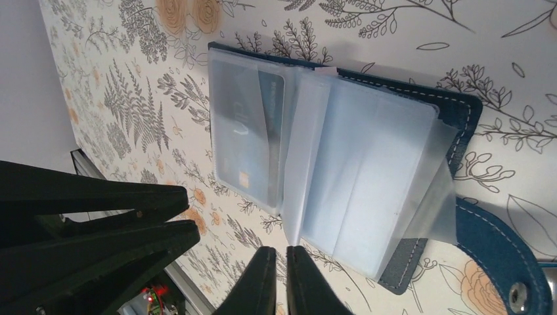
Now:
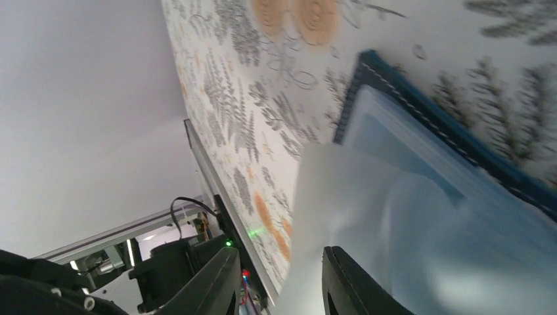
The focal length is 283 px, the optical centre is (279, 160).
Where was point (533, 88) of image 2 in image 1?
[304, 28]
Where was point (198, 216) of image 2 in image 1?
hidden
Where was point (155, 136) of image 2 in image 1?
hidden
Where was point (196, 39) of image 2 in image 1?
[96, 55]
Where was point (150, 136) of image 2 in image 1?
hidden
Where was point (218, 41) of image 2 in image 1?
[124, 50]
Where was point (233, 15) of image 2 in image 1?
[141, 25]
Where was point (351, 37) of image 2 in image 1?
[230, 23]
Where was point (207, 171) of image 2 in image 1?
hidden
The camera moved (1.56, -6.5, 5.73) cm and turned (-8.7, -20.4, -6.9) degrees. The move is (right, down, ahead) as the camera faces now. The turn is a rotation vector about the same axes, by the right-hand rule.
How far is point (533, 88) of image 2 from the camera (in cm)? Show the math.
In image 1: (304, 28)
Lens distortion: small
Corrected for the turn = (304, 28) rotated by (8.7, 20.4, 6.9) degrees = (445, -38)
Disparity in y = -38 − 88 = -126 px
Pixels from centre = -38 − 160 = -198 px
Depth = (focal length × move down − pixels from centre × move ahead) / disparity = (283 × (-6.5) − (-198) × 5.73) / (-126) = (-1839.5 − (-1134.54)) / (-126) = -704.96 / (-126) = 5.6 cm
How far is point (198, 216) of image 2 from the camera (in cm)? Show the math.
In image 1: hidden, so can't triangulate
Depth ≈ 80.8 cm
